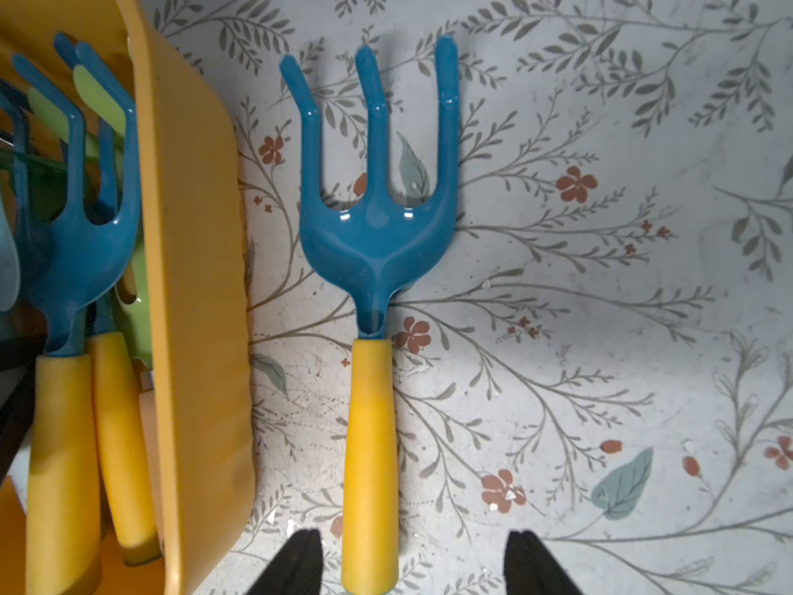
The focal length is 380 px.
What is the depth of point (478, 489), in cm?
17.6
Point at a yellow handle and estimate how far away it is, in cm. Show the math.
Pixel: (371, 482)
Endpoints: (345, 468), (397, 468)
Span in the image = 397 - 345 = 52 px
True span: about 2.3 cm
Depth = focal length * true span / span in the image = 380 * 2.3 / 52 = 16.8 cm
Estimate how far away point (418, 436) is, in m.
0.18
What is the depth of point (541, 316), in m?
0.17
